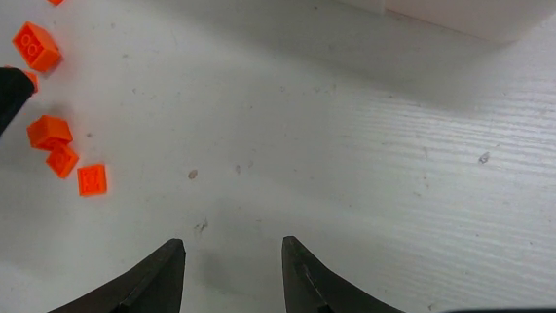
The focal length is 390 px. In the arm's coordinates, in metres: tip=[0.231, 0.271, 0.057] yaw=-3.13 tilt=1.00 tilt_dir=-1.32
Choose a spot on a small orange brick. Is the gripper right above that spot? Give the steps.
Small orange brick: pixel (92, 176)
Spot straight below the gripper: (261, 241)
Offset right in the image: about -0.096 m
Offset up in the image: about 0.036 m
Image right, in the arm's axes = (cos(yaw), sin(yaw)) = (cos(-3.13), sin(-3.13)) = (-1.000, -0.012)
Image up, in the arm's axes = (-sin(yaw), cos(yaw)) = (0.012, -1.000)
Move = offset right * image right + offset up * image up = -0.096 * (-1.000, -0.012) + 0.036 * (0.012, -1.000) = (0.096, -0.035) m
Target = tip + move = (0.231, 0.271) + (0.096, -0.035) = (0.327, 0.236) m
Distance to move = sqrt(0.096^2 + (-0.035)^2) = 0.102 m
Lined up (within 0.02 m)? 0.102 >= 0.02, so no
